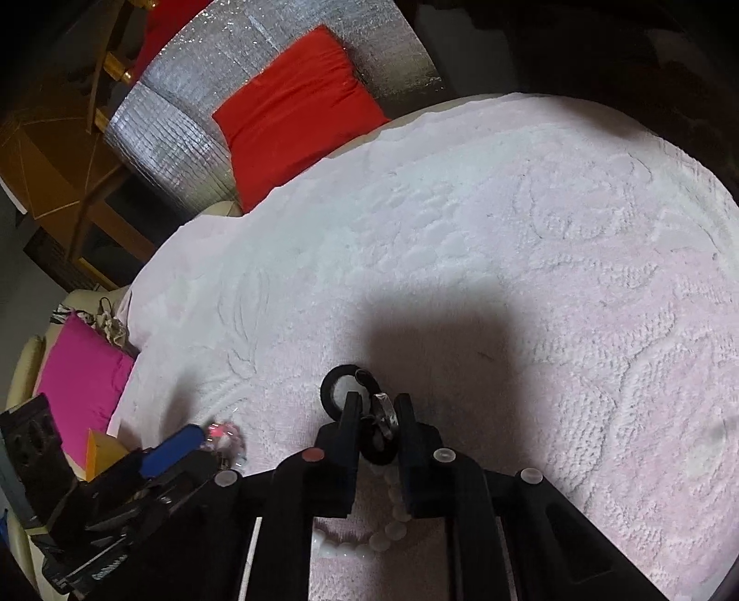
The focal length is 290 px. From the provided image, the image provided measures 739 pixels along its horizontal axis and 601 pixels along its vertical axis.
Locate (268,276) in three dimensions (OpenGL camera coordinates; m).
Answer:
(-0.098, 0.024, -0.266)

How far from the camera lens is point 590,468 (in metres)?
0.069

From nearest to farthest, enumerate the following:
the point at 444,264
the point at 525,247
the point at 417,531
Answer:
the point at 417,531, the point at 525,247, the point at 444,264

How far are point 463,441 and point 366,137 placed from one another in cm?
50.9

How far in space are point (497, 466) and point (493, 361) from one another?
0.150 ft

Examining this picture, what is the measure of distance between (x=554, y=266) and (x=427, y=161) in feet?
0.550

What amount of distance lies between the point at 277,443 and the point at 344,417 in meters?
0.076

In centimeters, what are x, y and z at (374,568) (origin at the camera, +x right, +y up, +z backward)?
(0.2, -11.7, -8.4)

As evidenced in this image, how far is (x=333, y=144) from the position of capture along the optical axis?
0.543 meters

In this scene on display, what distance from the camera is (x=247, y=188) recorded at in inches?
24.31

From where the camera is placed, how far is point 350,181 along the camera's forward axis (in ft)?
0.989

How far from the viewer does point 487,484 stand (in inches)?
2.62

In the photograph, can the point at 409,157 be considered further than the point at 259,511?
Yes

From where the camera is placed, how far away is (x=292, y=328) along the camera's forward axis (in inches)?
7.82

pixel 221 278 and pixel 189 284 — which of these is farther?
pixel 189 284

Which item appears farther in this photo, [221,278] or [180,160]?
[180,160]

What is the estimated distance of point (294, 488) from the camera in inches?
2.39

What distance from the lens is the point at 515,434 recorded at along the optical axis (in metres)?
0.094

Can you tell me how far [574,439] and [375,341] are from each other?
0.367 ft

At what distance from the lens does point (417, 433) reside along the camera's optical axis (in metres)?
0.088

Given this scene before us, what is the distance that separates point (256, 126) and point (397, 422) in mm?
746

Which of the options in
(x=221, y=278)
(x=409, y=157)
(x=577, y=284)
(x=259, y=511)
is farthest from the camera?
(x=221, y=278)

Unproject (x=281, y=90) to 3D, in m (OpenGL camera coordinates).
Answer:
(-0.216, 0.522, -0.537)
